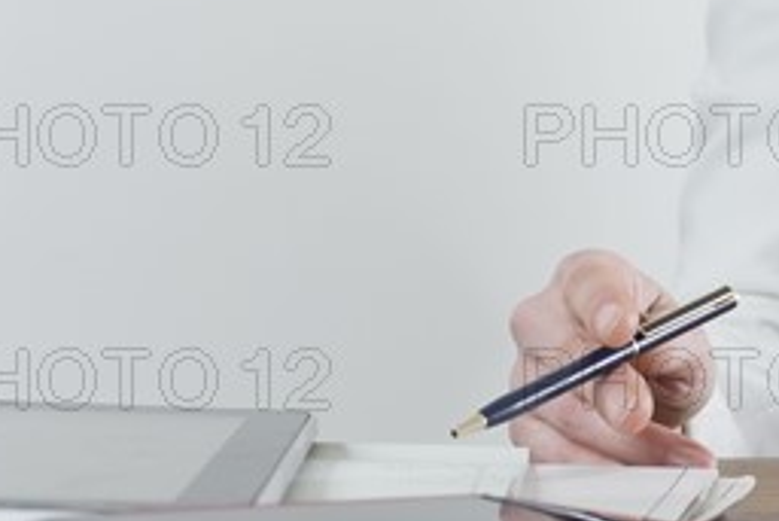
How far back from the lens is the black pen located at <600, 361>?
1136 mm or so.

